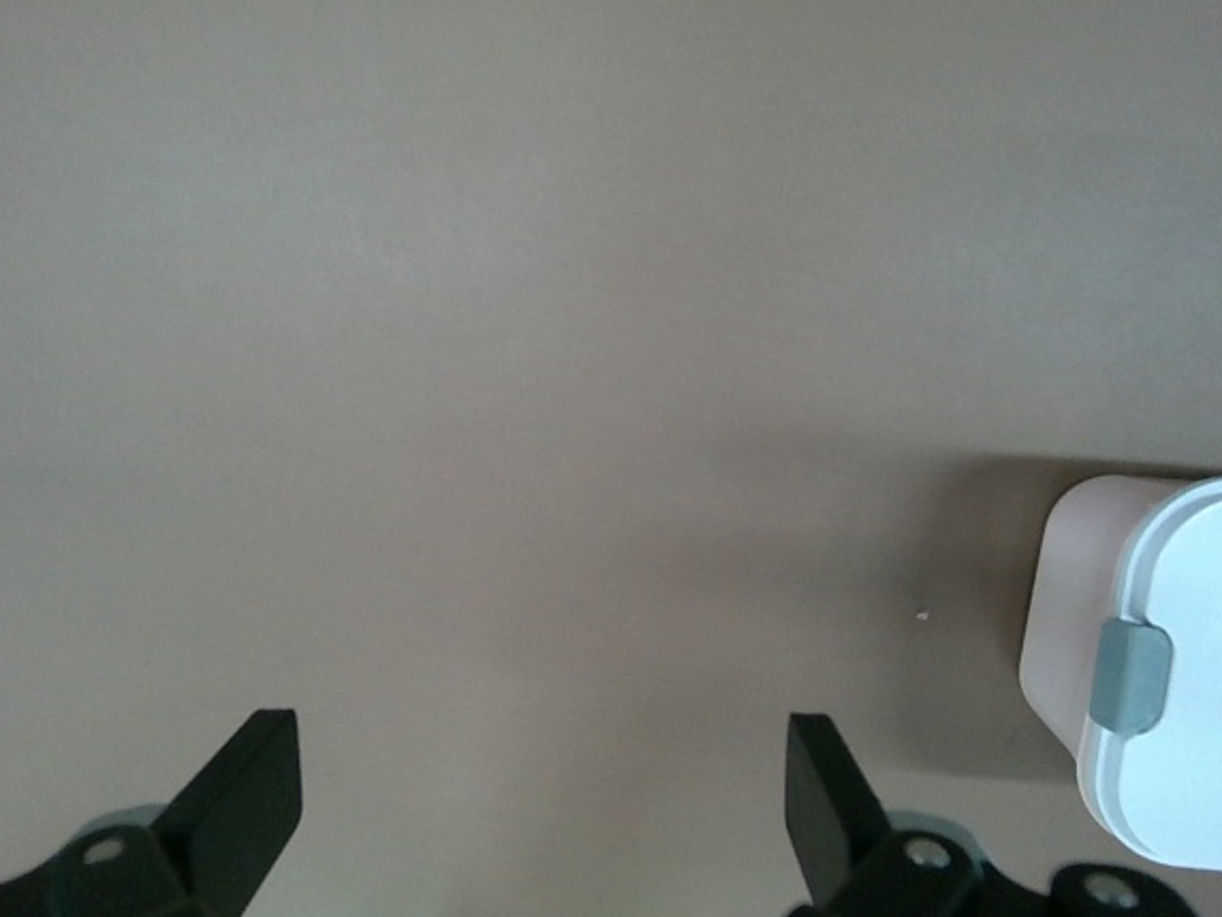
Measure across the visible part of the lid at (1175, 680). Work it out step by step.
True span: about 22.3 cm
Edge pixels: (1175, 496), (1175, 864)
Span in the image = 864 - 496 = 368 px
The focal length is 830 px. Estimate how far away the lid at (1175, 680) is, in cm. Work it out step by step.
Distance from the camera = focal length * true span / span in the image = 830 * 22.3 / 368 = 50.3 cm
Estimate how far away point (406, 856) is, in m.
0.664
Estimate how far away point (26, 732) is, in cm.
65.0
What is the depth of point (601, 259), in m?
0.593
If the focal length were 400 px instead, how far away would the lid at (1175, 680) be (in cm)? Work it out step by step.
Distance from the camera = focal length * true span / span in the image = 400 * 22.3 / 368 = 24.2 cm
